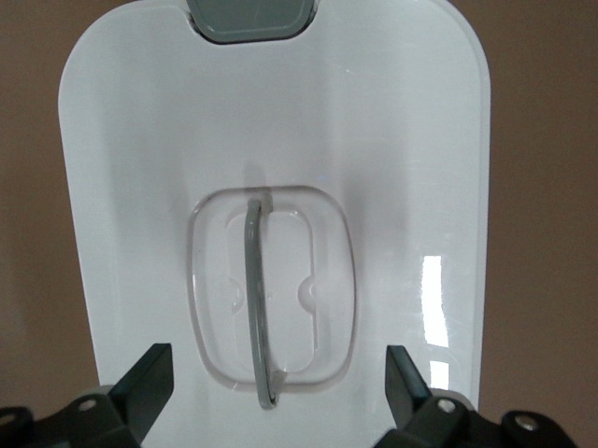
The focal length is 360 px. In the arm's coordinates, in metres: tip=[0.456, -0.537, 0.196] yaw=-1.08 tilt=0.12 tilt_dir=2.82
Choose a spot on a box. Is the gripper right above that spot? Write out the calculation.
Box: at (280, 150)
Going straight down, the gripper lands at: (291, 321)
Offset right in the image ≈ -0.002 m
Offset up in the image ≈ 0.098 m
Image right, in the arm's axes = (cos(yaw), sin(yaw)) = (cos(-1.08), sin(-1.08)) = (0.471, -0.882)
Image up, in the arm's axes = (-sin(yaw), cos(yaw)) = (0.882, 0.471)
Move = offset right × image right + offset up × image up = -0.002 × (0.471, -0.882) + 0.098 × (0.882, 0.471) = (0.085, 0.048) m
New position = tip + move = (0.456, -0.537) + (0.085, 0.048) = (0.541, -0.489) m
Length of the move = √(0.085² + 0.048²) = 0.098 m
Lined up (within 0.02 m)? 0.098 ≥ 0.02, so no
